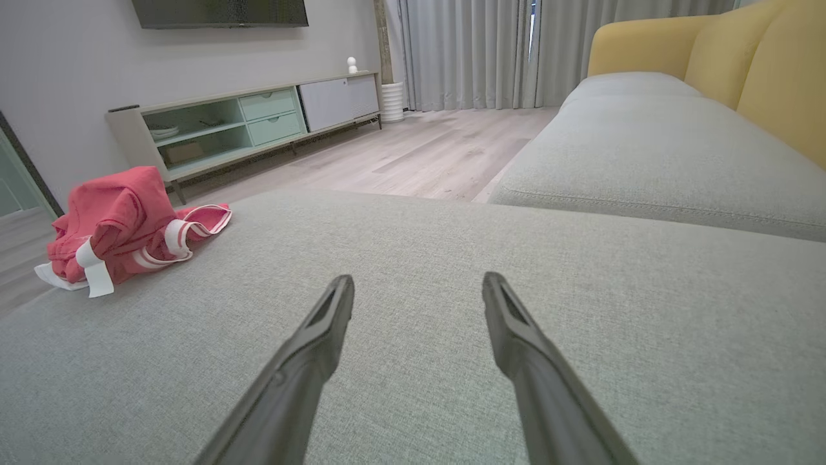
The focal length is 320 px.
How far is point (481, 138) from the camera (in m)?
2.314
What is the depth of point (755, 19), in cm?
102.0
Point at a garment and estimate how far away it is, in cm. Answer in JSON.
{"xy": [122, 223], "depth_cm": 30.0}
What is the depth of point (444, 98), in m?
3.638
